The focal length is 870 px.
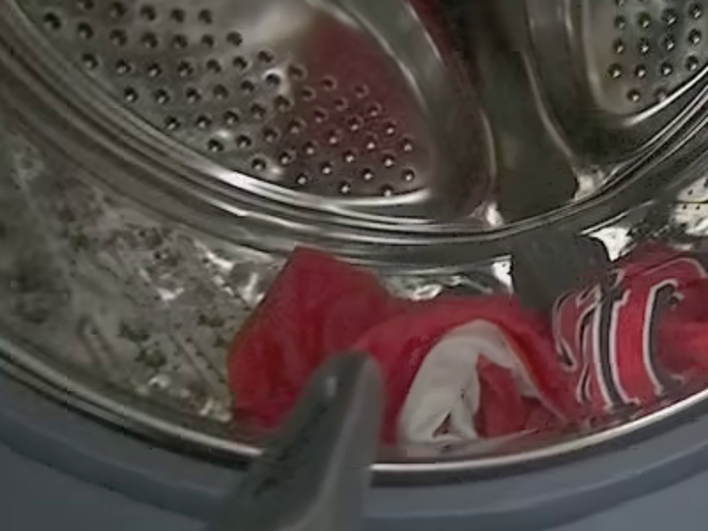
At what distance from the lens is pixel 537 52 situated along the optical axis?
535mm

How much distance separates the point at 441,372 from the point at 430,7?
253 millimetres

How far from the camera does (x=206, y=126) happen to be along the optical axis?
575 mm

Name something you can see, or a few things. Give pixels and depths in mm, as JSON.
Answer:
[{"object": "drum", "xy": [204, 64], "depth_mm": 553}]

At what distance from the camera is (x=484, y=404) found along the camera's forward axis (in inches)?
13.67

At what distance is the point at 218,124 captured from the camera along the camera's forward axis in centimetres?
57.4

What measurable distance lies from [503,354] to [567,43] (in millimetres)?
256

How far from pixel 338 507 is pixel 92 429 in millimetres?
200

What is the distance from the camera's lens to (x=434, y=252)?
599 millimetres

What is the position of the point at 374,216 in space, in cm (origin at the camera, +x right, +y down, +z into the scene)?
(1.4, -3.2, 60.1)

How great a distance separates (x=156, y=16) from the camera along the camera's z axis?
539 mm

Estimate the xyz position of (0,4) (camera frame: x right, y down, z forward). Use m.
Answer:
(-0.186, -0.141, 0.540)

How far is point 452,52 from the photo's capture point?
533 millimetres

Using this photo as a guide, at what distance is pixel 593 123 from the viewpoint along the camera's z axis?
56.0 centimetres

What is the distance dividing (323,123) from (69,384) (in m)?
0.316
